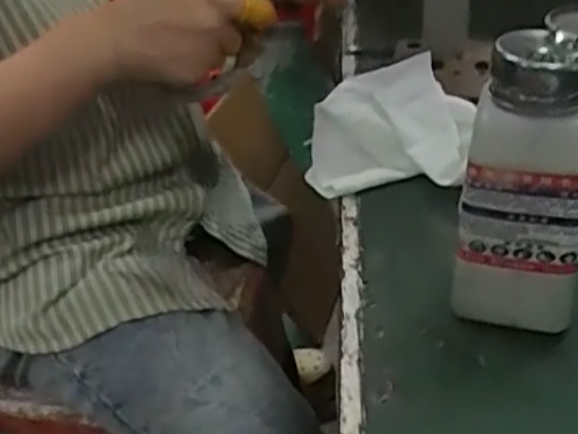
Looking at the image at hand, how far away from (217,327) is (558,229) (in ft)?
1.051

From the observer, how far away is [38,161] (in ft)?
1.723

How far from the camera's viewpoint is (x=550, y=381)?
315 mm

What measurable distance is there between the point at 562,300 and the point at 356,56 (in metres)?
0.327

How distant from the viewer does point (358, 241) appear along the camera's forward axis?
0.412m

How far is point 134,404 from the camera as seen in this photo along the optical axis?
1.776ft

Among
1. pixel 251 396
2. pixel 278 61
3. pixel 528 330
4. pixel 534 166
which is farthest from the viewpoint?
pixel 278 61

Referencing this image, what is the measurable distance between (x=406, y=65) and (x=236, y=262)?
406 mm

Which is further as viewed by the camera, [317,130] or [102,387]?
[102,387]

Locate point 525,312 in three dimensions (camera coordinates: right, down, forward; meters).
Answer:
(0.104, 0.042, 0.336)

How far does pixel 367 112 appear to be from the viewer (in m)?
0.453

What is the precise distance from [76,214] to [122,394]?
0.485 feet

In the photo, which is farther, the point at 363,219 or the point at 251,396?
the point at 251,396

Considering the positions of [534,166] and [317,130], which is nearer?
[534,166]

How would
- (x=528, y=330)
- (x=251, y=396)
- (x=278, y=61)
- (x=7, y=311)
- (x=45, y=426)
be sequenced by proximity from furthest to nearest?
1. (x=278, y=61)
2. (x=45, y=426)
3. (x=7, y=311)
4. (x=251, y=396)
5. (x=528, y=330)

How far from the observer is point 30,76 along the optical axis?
472mm

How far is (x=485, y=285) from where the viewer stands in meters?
0.333

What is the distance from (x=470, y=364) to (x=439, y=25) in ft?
0.986

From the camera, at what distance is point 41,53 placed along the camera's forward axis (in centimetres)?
46.3

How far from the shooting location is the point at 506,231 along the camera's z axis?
0.318 meters

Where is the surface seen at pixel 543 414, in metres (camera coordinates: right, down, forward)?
(0.099, 0.077, 0.298)

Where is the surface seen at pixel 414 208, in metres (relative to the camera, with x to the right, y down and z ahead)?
(0.072, -0.005, 0.440)

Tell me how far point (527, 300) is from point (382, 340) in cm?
6.5
